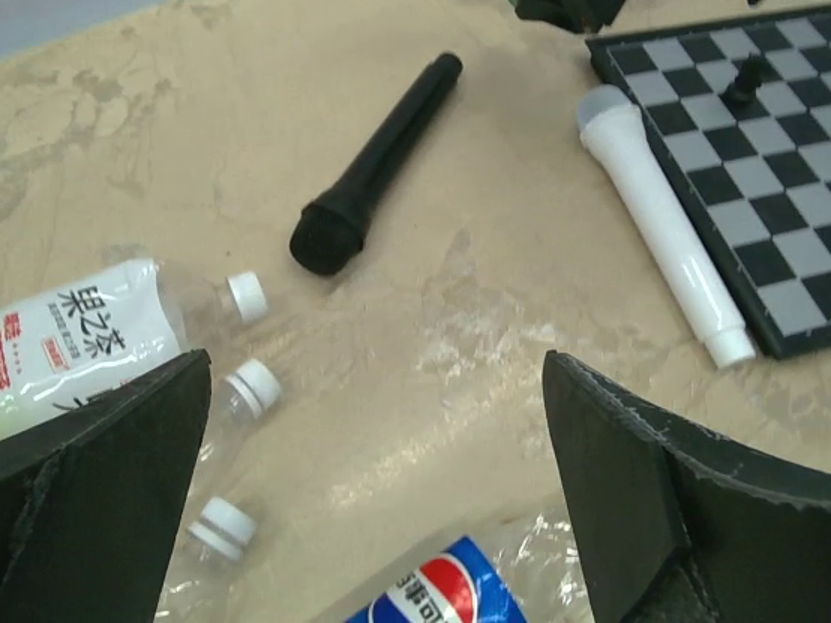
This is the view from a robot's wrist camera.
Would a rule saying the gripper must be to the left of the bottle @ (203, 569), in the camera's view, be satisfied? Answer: no
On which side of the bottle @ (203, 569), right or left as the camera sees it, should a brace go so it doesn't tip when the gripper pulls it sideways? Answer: right
